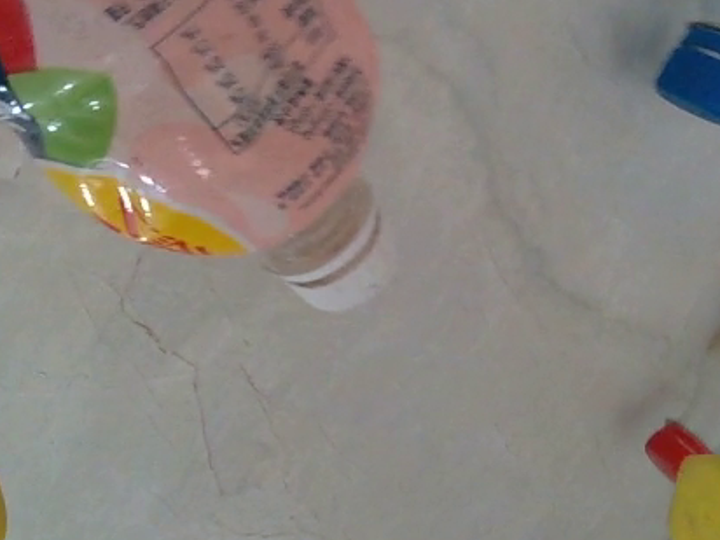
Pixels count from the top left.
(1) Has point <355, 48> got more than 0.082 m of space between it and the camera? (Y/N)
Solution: Y.
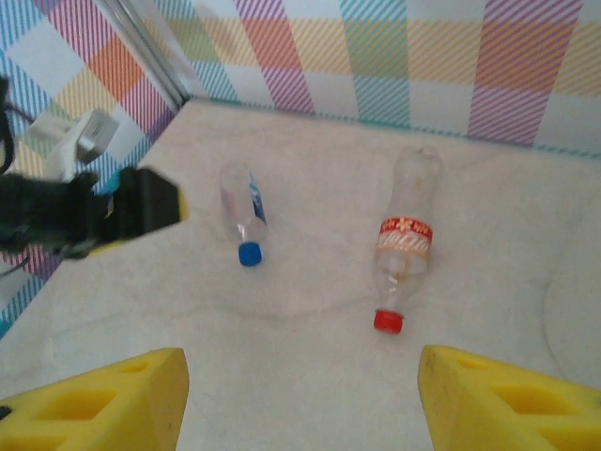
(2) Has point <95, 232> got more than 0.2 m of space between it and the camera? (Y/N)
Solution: Y.
